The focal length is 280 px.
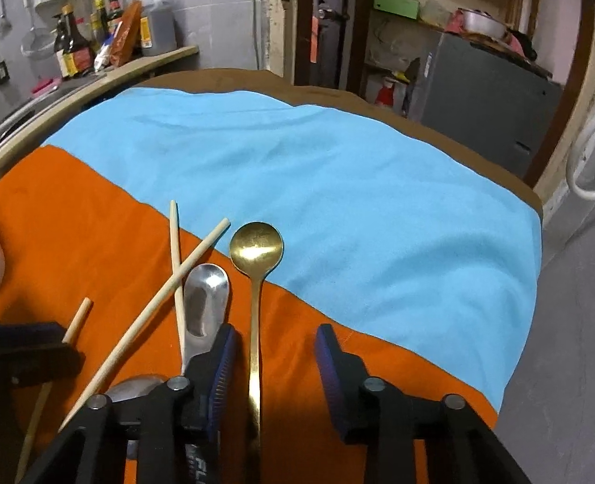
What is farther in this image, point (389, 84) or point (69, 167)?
point (389, 84)

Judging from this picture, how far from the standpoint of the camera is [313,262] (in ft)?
0.445

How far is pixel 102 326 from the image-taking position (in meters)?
0.108

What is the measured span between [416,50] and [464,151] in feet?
5.373

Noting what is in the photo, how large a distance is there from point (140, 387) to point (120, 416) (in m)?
0.037

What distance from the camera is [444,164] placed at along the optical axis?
0.559 feet

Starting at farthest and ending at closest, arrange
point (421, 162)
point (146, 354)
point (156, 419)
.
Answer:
point (421, 162), point (146, 354), point (156, 419)

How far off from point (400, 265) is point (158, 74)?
745mm

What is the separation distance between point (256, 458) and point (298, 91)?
28.4 cm

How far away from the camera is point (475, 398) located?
0.336 feet

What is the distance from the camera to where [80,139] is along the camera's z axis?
19.5 cm

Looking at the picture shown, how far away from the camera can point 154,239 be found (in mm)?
143

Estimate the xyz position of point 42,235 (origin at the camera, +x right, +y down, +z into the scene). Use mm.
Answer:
(-185, -10, 136)

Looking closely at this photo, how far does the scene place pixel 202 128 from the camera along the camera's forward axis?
7.72 inches

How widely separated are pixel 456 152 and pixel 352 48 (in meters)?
1.619

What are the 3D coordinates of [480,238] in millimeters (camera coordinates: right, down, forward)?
(110, -4, 138)

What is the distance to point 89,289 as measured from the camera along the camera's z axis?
0.391ft

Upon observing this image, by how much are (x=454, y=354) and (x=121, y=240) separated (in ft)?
0.644

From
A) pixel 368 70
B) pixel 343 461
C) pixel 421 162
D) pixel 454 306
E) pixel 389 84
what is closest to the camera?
pixel 343 461

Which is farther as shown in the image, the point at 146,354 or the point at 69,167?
the point at 69,167

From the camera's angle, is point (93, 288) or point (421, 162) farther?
point (421, 162)

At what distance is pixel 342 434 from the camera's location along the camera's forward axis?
0.065 meters

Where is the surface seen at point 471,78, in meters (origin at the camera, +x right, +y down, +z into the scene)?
(0.556, -0.518, 0.619)
